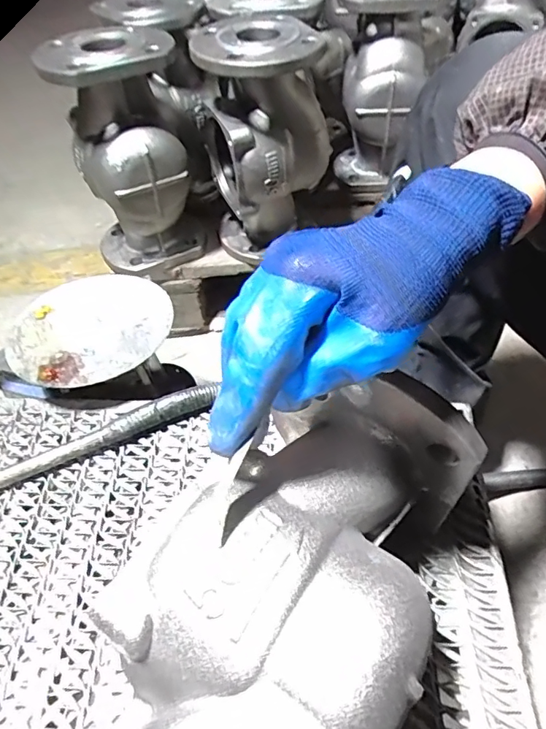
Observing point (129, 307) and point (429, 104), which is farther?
point (129, 307)

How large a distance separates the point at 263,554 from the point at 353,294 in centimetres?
12.9

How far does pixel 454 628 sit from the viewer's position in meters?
0.347

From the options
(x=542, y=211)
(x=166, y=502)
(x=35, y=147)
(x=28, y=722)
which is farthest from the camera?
(x=35, y=147)

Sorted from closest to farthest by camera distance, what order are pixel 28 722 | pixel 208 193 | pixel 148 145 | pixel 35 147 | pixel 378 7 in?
1. pixel 28 722
2. pixel 148 145
3. pixel 378 7
4. pixel 208 193
5. pixel 35 147

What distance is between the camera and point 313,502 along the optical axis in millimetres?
271

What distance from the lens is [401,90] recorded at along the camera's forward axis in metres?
0.725

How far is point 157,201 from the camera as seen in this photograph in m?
0.652

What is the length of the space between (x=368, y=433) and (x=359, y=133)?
0.662 metres

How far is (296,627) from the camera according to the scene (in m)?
0.230

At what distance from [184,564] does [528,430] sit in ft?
1.917

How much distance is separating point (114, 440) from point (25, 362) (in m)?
0.120

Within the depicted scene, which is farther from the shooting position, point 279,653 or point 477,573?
point 477,573

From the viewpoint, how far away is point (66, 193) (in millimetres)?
1109

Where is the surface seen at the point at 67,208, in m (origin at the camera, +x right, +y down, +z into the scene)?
(-0.451, -0.342, 1.100)

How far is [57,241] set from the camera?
1022 mm

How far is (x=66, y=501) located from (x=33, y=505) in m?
0.027

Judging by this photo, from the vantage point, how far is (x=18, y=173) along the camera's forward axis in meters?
1.055

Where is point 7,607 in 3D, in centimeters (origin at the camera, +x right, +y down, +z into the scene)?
(-19.9, 18.2, 37.6)

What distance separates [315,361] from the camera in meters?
0.231

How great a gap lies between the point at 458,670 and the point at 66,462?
1.148 ft

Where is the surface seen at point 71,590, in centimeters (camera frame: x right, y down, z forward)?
(-15.4, 17.3, 38.3)

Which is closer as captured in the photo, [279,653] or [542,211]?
[279,653]
